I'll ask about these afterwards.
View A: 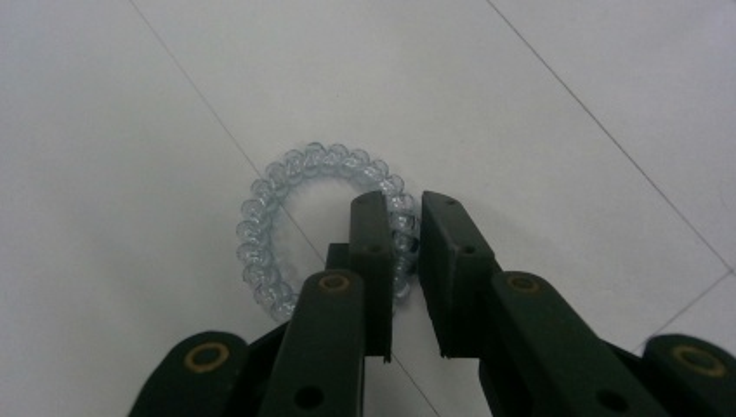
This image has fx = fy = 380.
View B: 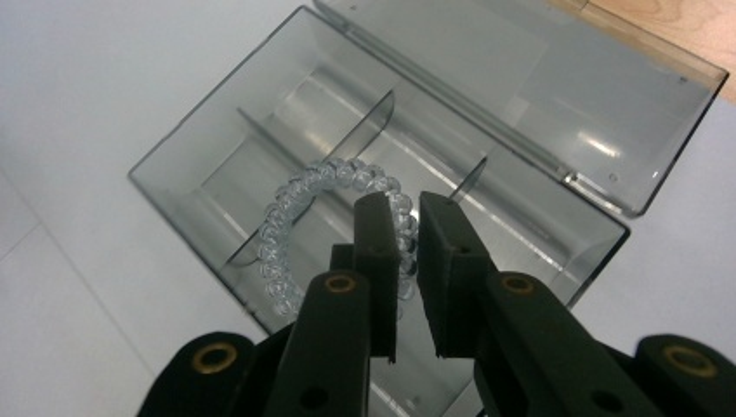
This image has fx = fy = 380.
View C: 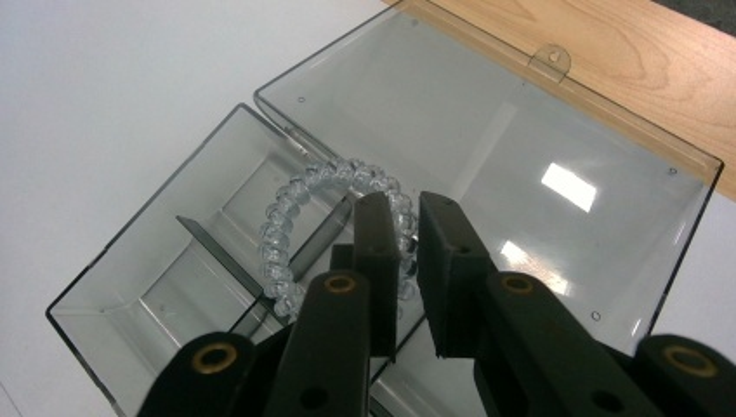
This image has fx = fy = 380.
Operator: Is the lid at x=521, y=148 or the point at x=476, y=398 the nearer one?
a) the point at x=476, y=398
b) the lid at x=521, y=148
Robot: a
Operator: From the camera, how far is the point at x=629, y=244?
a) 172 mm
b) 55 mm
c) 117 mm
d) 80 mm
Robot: a
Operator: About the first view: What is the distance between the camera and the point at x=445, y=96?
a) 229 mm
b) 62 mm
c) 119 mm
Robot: c
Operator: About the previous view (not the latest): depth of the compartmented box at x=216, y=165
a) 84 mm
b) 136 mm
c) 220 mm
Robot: c
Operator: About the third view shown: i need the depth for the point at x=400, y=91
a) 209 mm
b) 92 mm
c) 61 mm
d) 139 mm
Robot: a
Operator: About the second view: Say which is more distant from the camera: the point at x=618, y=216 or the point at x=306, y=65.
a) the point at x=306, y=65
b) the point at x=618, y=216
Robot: a
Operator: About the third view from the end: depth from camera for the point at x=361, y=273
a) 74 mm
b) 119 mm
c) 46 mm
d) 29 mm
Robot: a
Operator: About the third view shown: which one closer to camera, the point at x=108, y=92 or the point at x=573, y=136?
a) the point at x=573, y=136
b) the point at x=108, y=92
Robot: a
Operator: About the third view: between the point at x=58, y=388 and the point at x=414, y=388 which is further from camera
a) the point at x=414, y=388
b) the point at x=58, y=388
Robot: b
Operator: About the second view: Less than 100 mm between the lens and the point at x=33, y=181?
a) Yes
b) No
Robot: b
